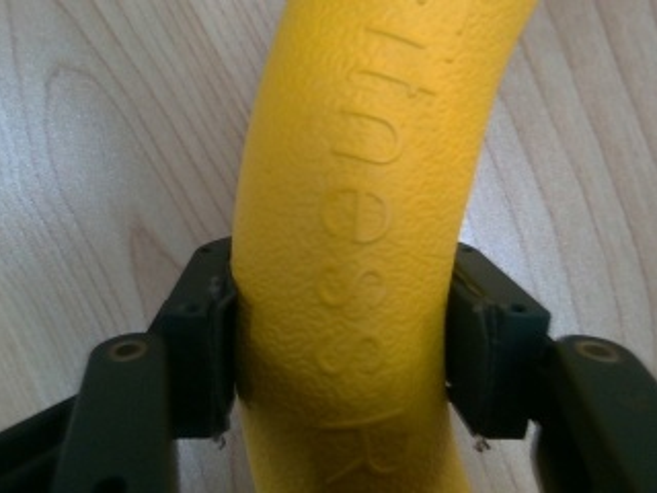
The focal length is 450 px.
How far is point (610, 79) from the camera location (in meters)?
0.109

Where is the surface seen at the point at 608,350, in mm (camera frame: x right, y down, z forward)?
(41, 15, 69)

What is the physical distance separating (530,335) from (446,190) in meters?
0.026

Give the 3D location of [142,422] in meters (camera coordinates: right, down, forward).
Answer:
(-0.022, 0.021, 0.052)

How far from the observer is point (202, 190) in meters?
0.106

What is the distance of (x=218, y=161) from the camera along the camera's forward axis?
106 millimetres

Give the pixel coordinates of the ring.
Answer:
[354, 206]

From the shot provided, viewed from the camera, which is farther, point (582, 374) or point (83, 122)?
point (83, 122)

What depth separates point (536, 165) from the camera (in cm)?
11.1

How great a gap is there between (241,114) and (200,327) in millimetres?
59

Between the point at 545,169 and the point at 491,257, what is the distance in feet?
0.080

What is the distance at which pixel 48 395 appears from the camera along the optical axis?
10.9cm

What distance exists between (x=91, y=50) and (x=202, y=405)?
8.7cm

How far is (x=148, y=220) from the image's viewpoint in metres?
0.106

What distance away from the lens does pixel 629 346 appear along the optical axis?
117 millimetres

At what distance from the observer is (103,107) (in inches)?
4.06

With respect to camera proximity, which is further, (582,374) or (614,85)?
(614,85)
